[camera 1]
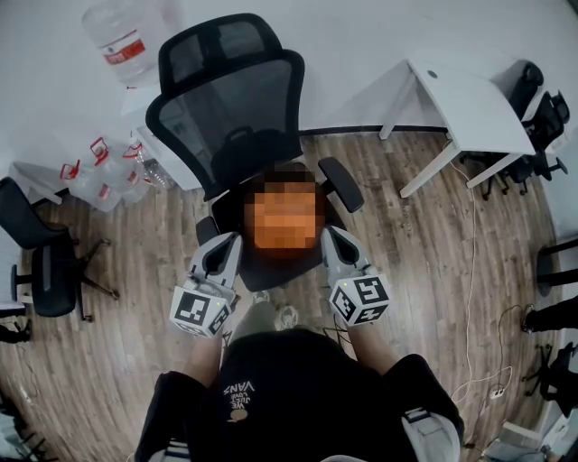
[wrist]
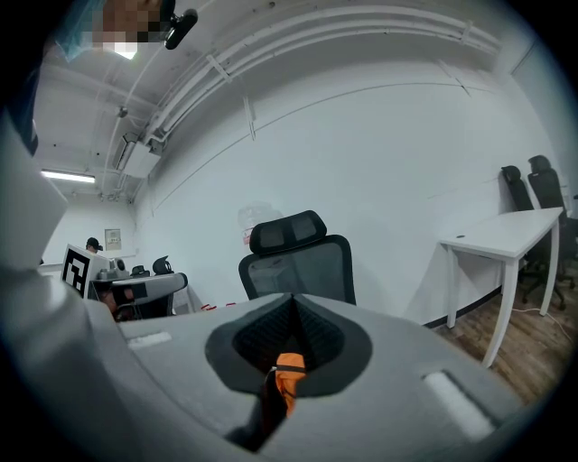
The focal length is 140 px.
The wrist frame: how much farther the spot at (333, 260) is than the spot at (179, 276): 45.9cm
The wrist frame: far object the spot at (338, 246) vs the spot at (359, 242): The spot at (359, 242)
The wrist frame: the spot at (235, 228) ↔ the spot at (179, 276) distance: 119.4cm
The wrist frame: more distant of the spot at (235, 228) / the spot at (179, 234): The spot at (179, 234)
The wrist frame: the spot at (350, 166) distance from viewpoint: 94.5cm
